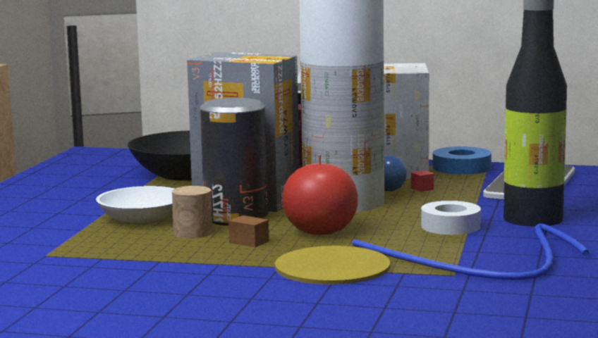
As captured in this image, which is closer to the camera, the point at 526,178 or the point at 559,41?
the point at 526,178

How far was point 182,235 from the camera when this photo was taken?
47.81 inches

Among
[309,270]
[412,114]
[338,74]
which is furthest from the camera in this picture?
[412,114]

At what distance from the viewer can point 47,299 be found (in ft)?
3.425

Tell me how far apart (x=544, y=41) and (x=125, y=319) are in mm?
499

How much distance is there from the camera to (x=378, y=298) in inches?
40.60

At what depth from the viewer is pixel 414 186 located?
54.63 inches

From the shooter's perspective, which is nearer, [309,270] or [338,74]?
[309,270]

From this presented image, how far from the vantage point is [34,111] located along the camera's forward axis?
5.228 meters

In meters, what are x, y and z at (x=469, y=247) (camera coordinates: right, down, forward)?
(0.161, 0.074, 1.169)

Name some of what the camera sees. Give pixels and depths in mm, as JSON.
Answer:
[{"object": "can", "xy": [235, 158], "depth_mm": 1235}, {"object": "coaster", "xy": [332, 265], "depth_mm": 1107}]

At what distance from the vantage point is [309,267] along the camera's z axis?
1.102 metres

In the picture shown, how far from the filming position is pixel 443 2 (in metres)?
1.768

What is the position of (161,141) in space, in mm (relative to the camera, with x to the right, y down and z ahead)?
(-169, -34, 1527)

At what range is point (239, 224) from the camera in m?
1.185

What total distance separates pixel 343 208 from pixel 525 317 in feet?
0.863

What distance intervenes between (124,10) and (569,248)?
13.227ft

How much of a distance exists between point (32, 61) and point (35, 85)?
0.104 metres
